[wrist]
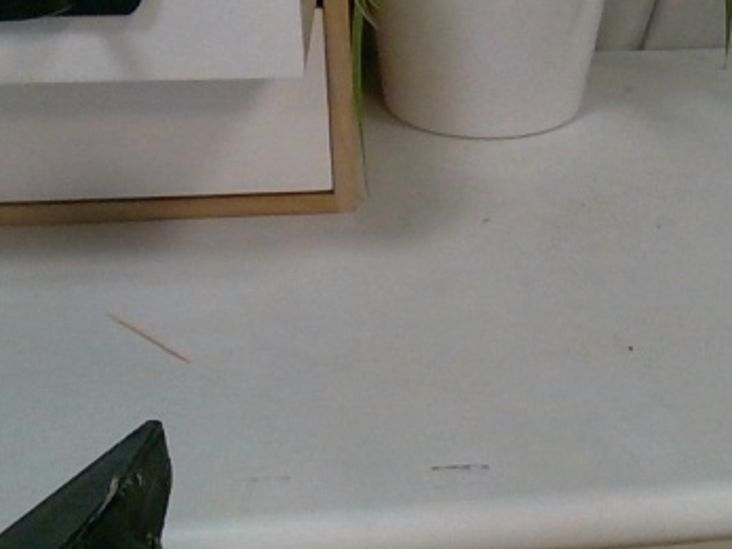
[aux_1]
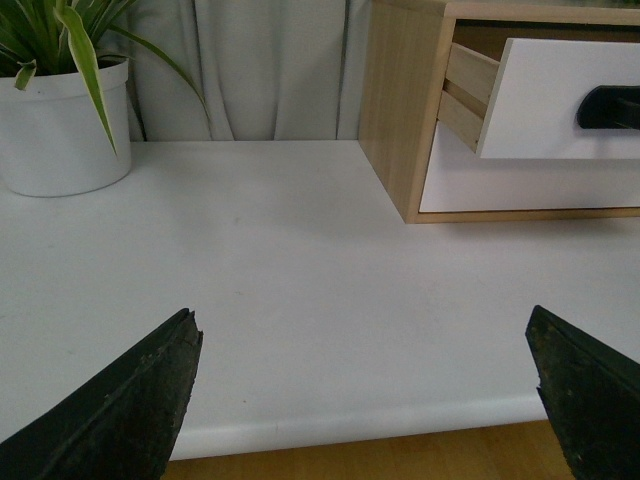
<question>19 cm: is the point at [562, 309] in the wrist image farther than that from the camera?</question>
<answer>yes</answer>
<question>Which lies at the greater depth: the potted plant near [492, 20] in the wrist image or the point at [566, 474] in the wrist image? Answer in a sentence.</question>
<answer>From the camera's viewpoint, the farther of the potted plant near [492, 20] in the wrist image and the point at [566, 474] in the wrist image is the potted plant near [492, 20] in the wrist image.</answer>
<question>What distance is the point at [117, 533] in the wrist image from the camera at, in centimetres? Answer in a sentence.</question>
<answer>The z-distance from the camera to the point at [117, 533] in the wrist image is 8.7 cm.</answer>
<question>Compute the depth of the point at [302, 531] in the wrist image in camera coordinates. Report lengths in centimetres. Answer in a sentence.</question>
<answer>The camera is separated from the point at [302, 531] in the wrist image by 29.1 cm.</answer>
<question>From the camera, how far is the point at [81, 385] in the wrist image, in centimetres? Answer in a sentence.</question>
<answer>The point at [81, 385] in the wrist image lies at roughly 36.2 cm from the camera.</answer>
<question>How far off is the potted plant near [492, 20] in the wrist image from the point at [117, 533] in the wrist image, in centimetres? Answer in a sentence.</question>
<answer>The actual distance between the point at [117, 533] in the wrist image and the potted plant near [492, 20] in the wrist image is close to 46.0 cm.</answer>
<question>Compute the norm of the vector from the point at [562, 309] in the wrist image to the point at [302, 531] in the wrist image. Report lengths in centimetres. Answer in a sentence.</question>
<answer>The vector from the point at [562, 309] in the wrist image to the point at [302, 531] in the wrist image has a length of 16.7 cm.</answer>
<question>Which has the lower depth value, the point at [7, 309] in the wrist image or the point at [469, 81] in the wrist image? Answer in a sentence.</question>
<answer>Weighing the point at [7, 309] in the wrist image against the point at [469, 81] in the wrist image for camera distance, the nearer is the point at [7, 309] in the wrist image.</answer>
